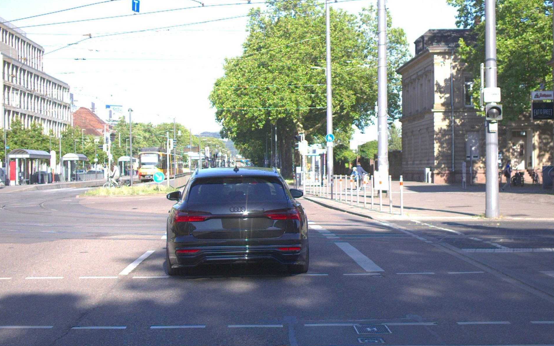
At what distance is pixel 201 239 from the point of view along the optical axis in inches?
475

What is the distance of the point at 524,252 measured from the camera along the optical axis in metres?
15.9

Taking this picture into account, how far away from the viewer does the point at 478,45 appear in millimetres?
67325

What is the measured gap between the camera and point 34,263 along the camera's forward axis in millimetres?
15090

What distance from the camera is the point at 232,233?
12.1 m

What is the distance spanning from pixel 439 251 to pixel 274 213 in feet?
16.8

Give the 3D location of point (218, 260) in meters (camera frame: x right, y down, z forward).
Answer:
(-0.71, 1.06, 12.12)

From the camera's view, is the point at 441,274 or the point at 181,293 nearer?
the point at 181,293

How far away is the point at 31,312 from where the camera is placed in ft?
33.2

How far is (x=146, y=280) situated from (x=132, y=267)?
1.66m

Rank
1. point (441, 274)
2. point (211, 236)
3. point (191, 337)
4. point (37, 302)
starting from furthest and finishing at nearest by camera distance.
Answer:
point (441, 274) > point (211, 236) > point (37, 302) > point (191, 337)

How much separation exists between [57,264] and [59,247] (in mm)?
2967

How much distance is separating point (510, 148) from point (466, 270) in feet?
200

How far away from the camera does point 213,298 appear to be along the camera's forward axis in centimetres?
1117

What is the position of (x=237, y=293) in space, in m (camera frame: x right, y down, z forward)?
(-0.46, 1.39, 11.62)

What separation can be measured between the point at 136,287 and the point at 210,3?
12718 mm

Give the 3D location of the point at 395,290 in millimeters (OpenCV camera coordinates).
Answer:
(1395, 1368, 11740)

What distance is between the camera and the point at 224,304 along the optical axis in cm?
1072

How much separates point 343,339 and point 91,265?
277 inches

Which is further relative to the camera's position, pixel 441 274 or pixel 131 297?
pixel 441 274

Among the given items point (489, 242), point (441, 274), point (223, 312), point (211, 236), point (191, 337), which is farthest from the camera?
point (489, 242)

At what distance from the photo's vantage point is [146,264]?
14923mm

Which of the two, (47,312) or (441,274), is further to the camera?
(441,274)
